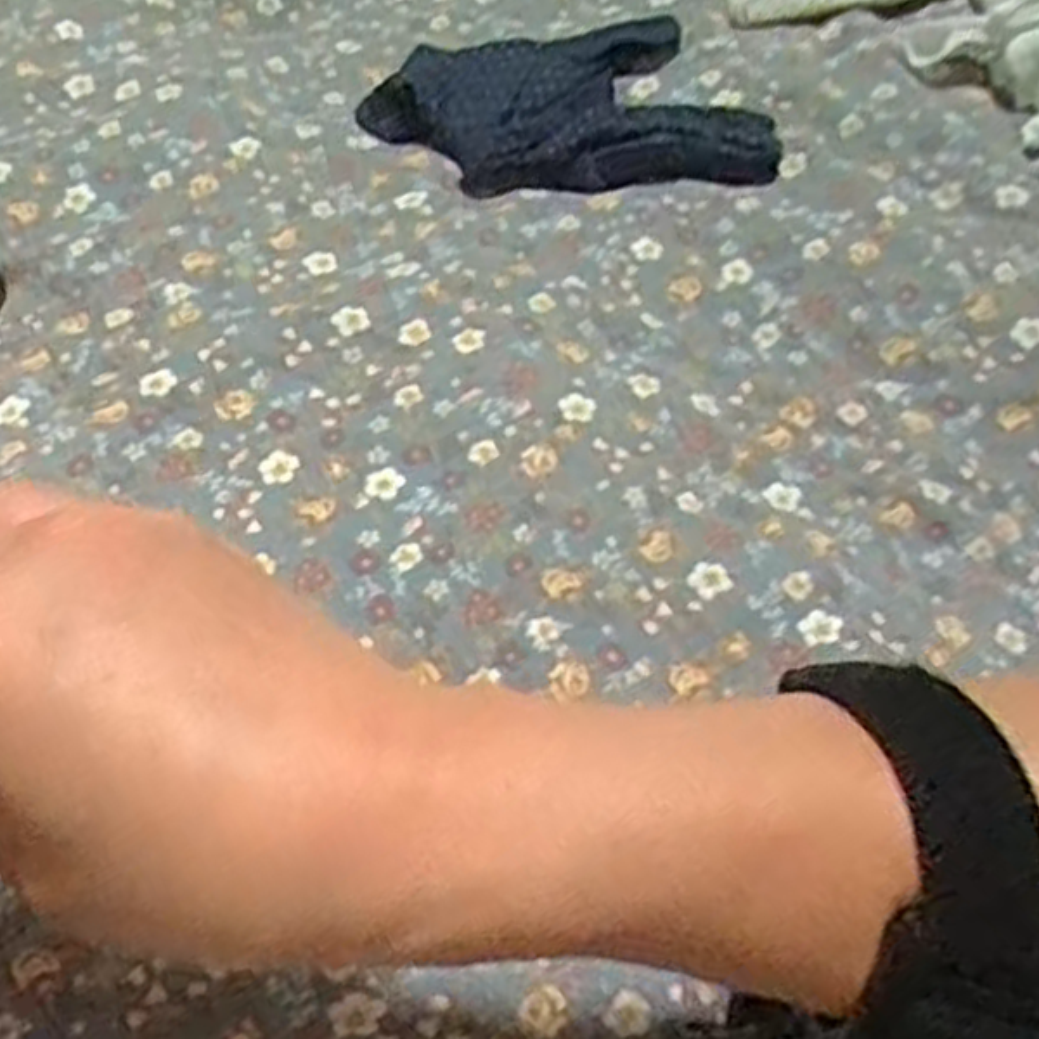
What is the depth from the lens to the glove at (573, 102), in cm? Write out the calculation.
Edge pixels: (364, 132), (760, 113)
Actual size across the view ≈ 16.5 cm
Apparent size = √((760 − 364)² + (132 − 113)²) = 396 px
Focal length ≈ 1250 px
Depth = focal length × actual size ÷ apparent size = 1250 × 16.5 ÷ 396 = 52.1 cm
